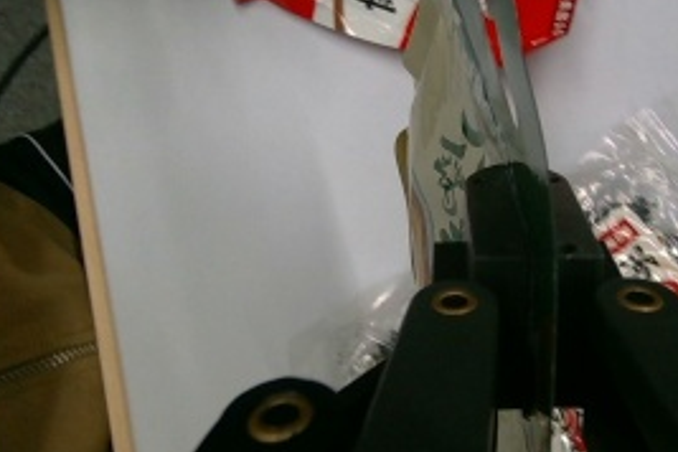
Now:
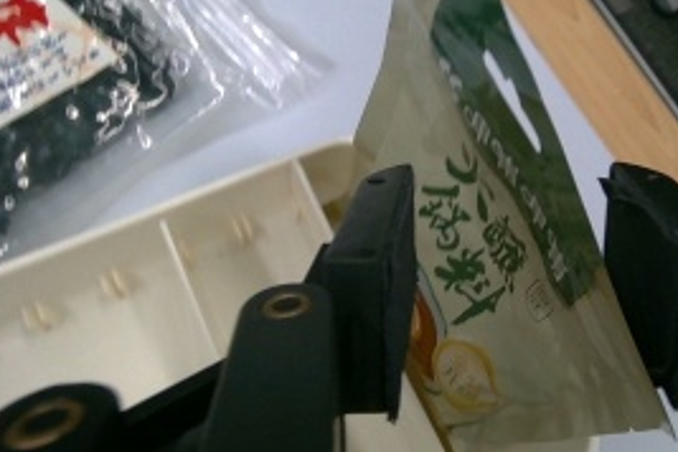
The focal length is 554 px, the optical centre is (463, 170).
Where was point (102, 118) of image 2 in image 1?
out of view
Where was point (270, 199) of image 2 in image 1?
out of view
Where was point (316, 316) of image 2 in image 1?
on the gripper
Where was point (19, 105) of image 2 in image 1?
out of view
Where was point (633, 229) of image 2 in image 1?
on the gripper
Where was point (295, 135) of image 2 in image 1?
out of view
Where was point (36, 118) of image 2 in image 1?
out of view
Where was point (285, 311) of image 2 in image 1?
on the gripper
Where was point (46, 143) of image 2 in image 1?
out of view
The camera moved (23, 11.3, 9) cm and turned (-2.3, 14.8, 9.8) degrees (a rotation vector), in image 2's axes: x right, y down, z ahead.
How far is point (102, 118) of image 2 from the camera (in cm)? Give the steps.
In image 1: out of view, so can't triangulate
Estimated depth ≈ 22.9 cm
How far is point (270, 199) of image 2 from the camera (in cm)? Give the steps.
In image 1: out of view, so can't triangulate
Estimated depth ≈ 22.8 cm
